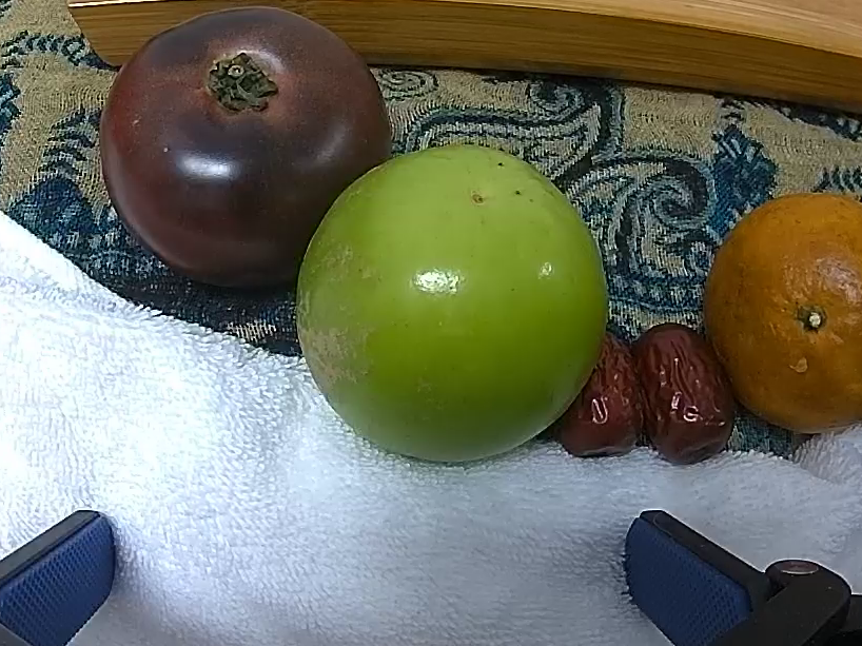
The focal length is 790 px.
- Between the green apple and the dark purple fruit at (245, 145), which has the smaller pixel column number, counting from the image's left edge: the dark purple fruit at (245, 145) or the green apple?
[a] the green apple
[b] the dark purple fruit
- [b]
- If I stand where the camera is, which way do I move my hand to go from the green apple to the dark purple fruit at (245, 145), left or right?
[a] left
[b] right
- [a]
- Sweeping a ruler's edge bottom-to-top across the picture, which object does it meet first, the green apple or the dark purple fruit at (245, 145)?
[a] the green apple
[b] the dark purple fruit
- [a]
